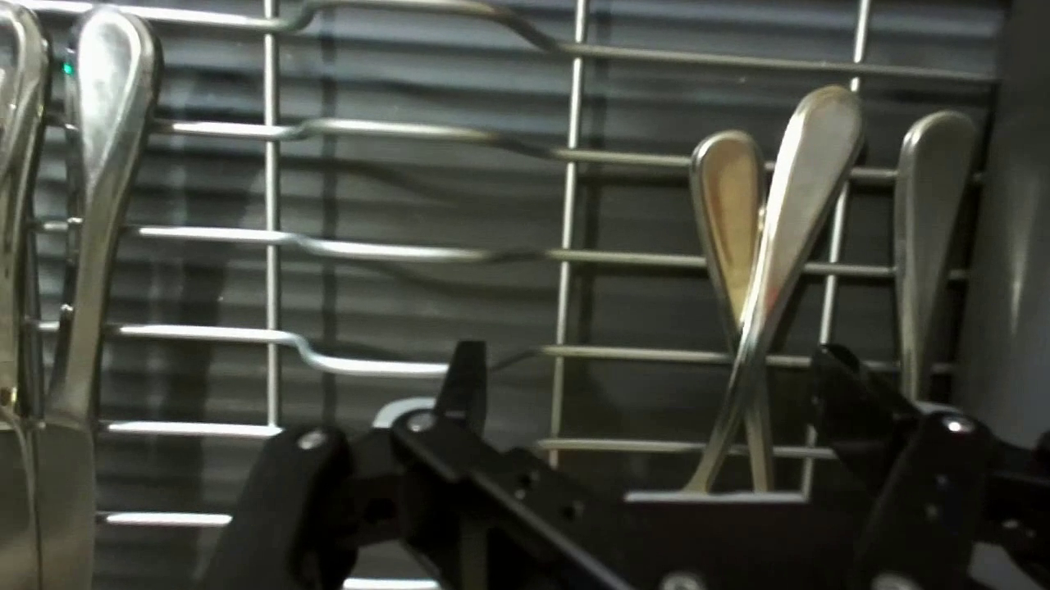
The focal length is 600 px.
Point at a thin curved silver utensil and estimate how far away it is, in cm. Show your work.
Pixel: (938, 148)
Edge pixels: (900, 341), (946, 111)
Span in the image = √((946 − 900)² + (341 − 111)²) = 235 px
True span ≈ 7.4 cm
Distance = focal length × true span / span in the image = 600 × 7.4 / 235 = 18.9 cm
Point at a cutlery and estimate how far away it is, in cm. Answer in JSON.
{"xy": [115, 50], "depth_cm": 16.7}
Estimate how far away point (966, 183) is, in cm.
19.4
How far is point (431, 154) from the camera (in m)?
0.20
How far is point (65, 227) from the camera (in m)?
0.19
